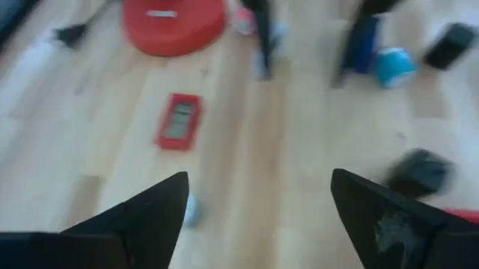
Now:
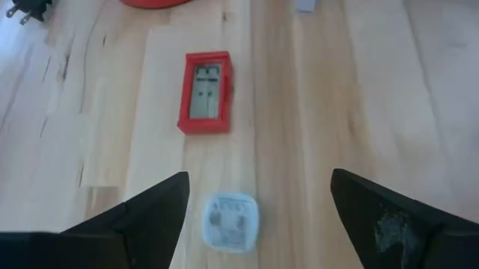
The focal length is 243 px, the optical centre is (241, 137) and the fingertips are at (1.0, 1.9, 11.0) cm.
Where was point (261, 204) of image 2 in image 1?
[200, 203]
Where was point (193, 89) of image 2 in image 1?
[170, 117]
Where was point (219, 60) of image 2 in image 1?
[192, 101]
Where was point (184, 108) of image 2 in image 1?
[163, 129]
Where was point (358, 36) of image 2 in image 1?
[291, 99]
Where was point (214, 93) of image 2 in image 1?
[185, 123]
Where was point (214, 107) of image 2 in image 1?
[184, 132]
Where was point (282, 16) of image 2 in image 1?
[244, 78]
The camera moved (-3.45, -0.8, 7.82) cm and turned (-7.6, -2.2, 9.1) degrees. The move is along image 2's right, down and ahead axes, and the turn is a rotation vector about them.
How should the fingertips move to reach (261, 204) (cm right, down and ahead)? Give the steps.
Same point in image 1: (200, 203)
Lens distortion: small
Corrected for the turn = (200, 203) rotated by (7.6, 2.2, -9.1) degrees = (219, 174)
Disparity in x = 219 - 261 = -42 px
Pixels from centre = 219 - 241 = -22 px
Depth = (focal length × move right - pixels from centre × move ahead) / disparity = (243 × (-3.45) - (-22) × 7.82) / (-42) = (-838.35 - (-172.04)) / (-42) = -666.31 / (-42) = 15.9 cm
Right of the camera = (x - centre x) × depth / focal length = (261 - 241) × 15.9 / 243 = 1.3 cm
Down from the camera = (y - centre y) × depth / focal length = (204 - 137) × 15.9 / 243 = 4.4 cm
Offset = (right, down, depth) - fingertips = (1.3, 4.4, 15.9) - (1.0, 1.9, 11.0) = (0.3, 2.5, 4.9) cm
Between the fingers? no
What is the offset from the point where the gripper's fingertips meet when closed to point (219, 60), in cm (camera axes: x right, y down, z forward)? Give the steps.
Same point in image 1: (192, 101)
Lens distortion: small
Corrected for the turn = (192, 101) rotated by (7.6, 2.2, -9.1) degrees = (193, 75)
Disparity in x = 193 - 219 = -26 px
Pixels from centre = 193 - 241 = -48 px
Depth = (focal length × move right - pixels from centre × move ahead) / disparity = (243 × (-3.45) - (-48) × 7.82) / (-26) = (-838.35 - (-375.36)) / (-26) = -462.99 / (-26) = 17.8 cm
Right of the camera = (x - centre x) × depth / focal length = (219 - 241) × 17.8 / 243 = -1.6 cm
Down from the camera = (y - centre y) × depth / focal length = (60 - 137) × 17.8 / 243 = -5.6 cm
Offset = (right, down, depth) - fingertips = (-1.6, -5.6, 17.8) - (1.0, 1.9, 11.0) = (-2.6, -7.5, 6.8) cm
Between the fingers? no
